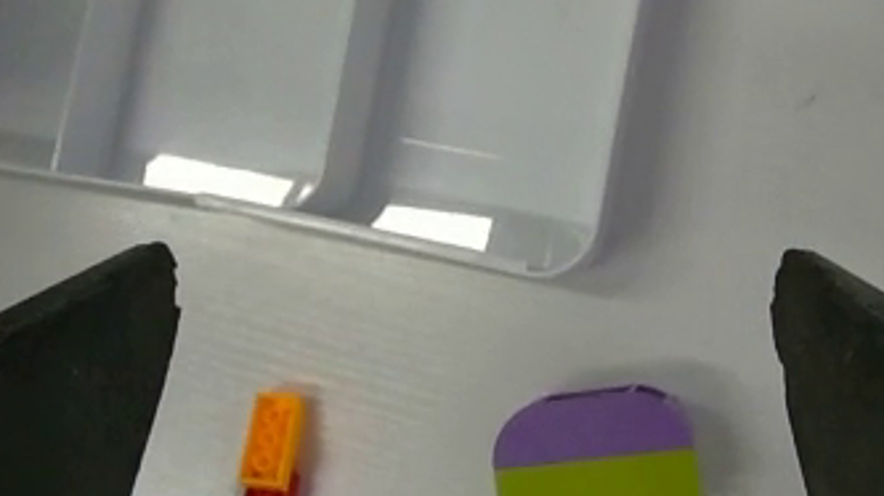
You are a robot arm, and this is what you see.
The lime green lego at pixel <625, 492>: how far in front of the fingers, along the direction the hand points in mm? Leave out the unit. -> 43
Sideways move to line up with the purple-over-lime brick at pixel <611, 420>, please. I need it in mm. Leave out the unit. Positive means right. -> 38
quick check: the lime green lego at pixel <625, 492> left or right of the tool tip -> right
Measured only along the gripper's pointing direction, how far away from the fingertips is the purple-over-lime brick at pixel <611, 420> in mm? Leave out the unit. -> 62
